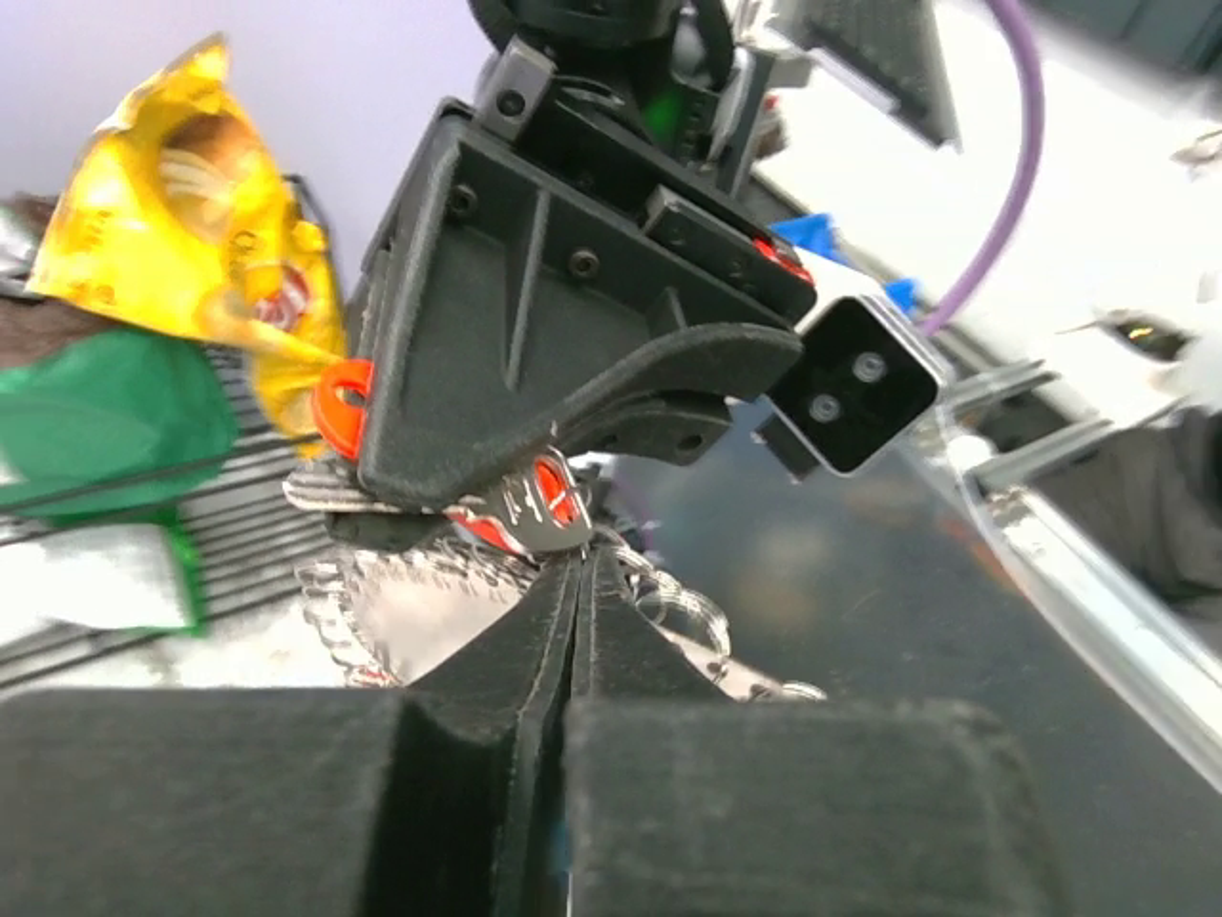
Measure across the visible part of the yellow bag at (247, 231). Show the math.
True size ≈ 16.8 cm
Edge pixels: (91, 143), (332, 280)
Size in pixels = √((332 - 91)² + (280 - 143)²) = 277 px
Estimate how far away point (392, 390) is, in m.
0.12
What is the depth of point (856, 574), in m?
0.70
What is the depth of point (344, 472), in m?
0.11
